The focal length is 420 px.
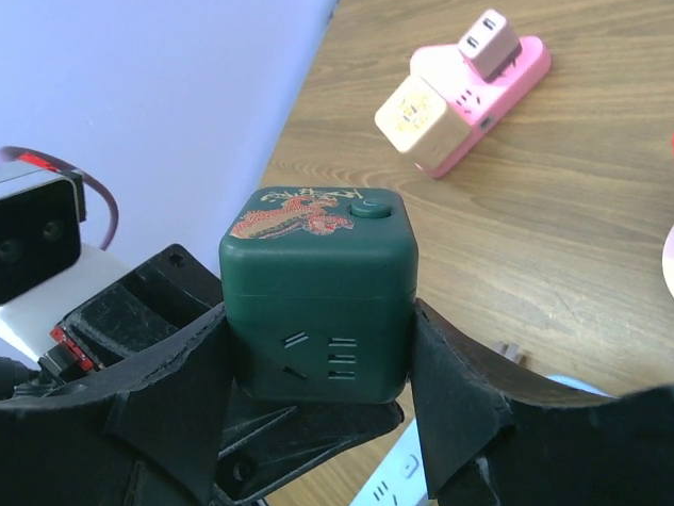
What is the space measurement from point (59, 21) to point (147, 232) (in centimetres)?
30.8

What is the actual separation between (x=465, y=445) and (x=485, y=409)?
0.052 feet

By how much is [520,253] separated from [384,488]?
0.226 meters

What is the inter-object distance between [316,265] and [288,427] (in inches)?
3.29

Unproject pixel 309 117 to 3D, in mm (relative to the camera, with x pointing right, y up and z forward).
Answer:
(-43, 211, 658)

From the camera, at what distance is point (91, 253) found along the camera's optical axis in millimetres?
188

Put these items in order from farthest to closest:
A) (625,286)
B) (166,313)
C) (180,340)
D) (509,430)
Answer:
1. (625,286)
2. (166,313)
3. (180,340)
4. (509,430)

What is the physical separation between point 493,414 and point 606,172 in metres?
0.327

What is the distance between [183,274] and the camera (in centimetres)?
18.4

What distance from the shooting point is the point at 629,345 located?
0.912 ft

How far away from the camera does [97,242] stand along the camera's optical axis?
0.646 m

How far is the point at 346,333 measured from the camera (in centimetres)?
12.5

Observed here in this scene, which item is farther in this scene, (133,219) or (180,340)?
(133,219)

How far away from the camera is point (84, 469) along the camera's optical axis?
6.0 cm

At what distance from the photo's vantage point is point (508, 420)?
6.1 cm

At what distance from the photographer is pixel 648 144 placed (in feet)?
1.004

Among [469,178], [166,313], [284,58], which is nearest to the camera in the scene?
[166,313]

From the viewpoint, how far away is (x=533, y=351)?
32.1 centimetres

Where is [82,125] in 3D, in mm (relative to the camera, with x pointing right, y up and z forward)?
(-361, 181, 593)

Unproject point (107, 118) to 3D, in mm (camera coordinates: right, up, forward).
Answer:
(-334, 195, 608)

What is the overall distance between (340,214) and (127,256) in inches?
25.31

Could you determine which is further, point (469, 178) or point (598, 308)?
point (469, 178)

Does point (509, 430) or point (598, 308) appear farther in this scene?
point (598, 308)
